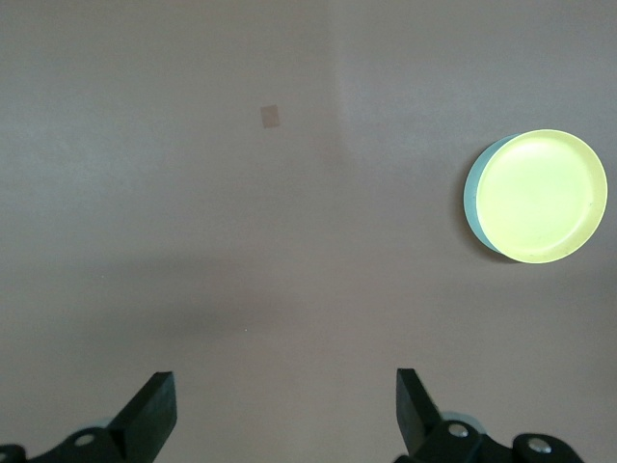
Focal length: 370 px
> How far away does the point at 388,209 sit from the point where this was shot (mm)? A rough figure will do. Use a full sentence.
The point at 388,209 is at a depth of 546mm.
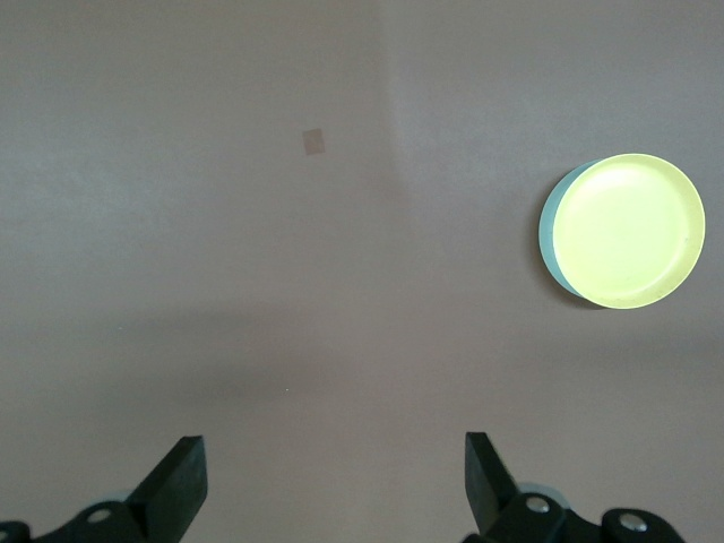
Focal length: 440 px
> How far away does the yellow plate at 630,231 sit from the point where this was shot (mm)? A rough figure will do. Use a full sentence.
The yellow plate at 630,231 is at a depth of 539mm.
